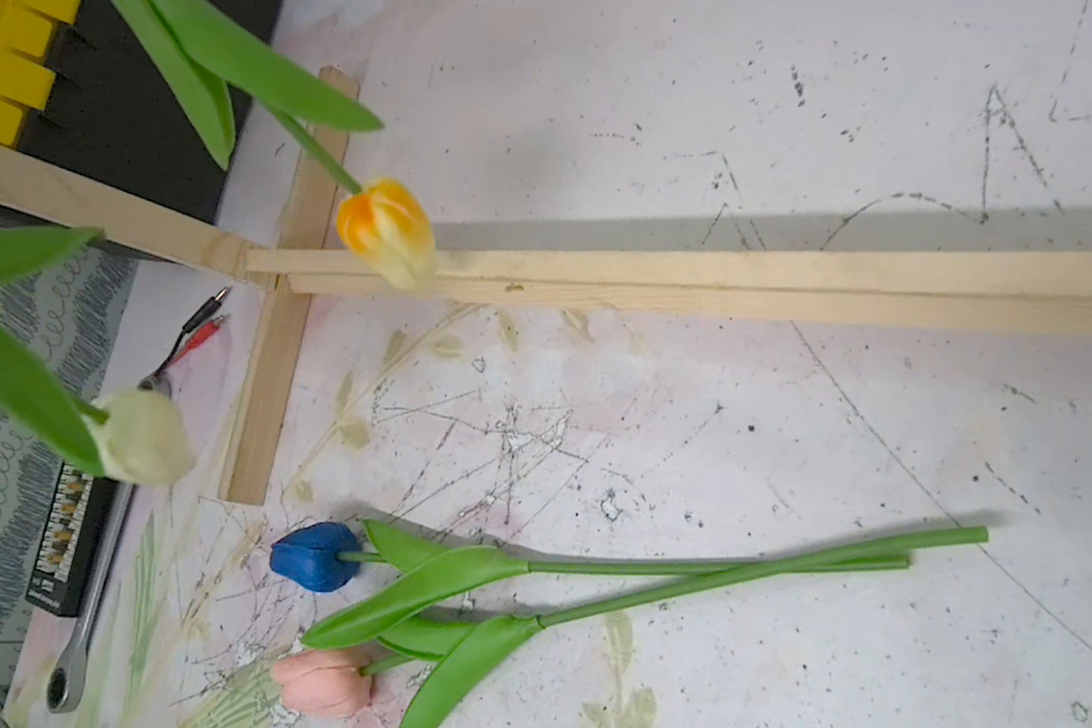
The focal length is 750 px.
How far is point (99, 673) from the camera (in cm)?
52.5
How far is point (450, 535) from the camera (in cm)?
37.3
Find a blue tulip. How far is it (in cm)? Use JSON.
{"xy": [308, 552], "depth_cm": 37.8}
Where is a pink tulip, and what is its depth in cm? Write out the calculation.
Pixel: (323, 686)
Edge pixels: (282, 686), (372, 683)
Apparent span = √((372 − 282)² + (686 − 683)²) = 90 px
Physical span ≈ 4.1 cm
Depth = focal length × physical span / apparent span = 750 × 4.1 / 90 = 34.2 cm
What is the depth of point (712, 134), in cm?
33.8
